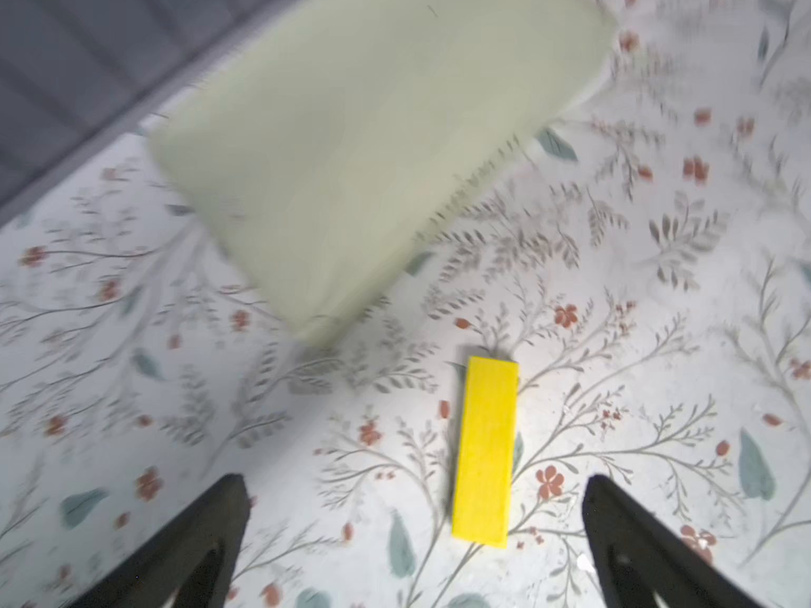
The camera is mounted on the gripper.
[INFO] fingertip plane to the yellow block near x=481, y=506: 60 mm
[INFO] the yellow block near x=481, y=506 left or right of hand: right
